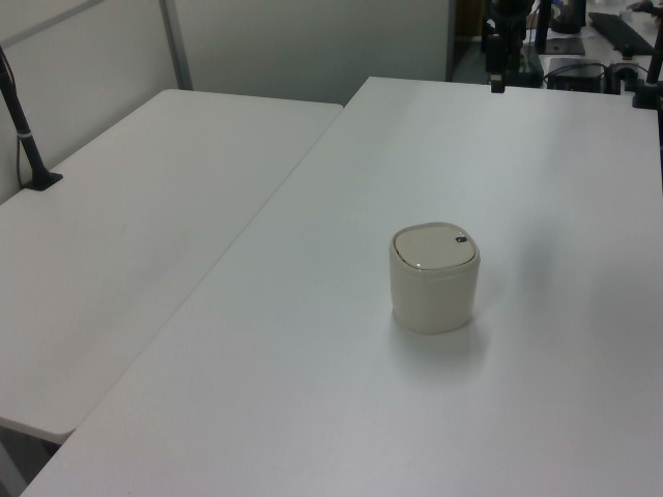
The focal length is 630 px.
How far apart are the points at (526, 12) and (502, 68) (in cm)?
9.0
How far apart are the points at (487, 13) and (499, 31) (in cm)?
3.4
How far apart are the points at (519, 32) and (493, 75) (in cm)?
8.4
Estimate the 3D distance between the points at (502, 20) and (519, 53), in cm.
11.8
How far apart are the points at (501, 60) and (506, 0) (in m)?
0.089
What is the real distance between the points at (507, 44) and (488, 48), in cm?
4.3
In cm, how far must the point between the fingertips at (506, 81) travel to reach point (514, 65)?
4.5
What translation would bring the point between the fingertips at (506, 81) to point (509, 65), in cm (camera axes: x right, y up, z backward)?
1.3, 3.4, -2.7
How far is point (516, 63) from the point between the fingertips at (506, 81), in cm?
4.6
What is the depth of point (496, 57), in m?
0.996
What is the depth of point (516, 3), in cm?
97.2
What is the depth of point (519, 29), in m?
1.032
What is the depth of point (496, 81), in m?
1.036
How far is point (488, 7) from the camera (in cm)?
99.6
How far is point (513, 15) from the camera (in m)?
0.983
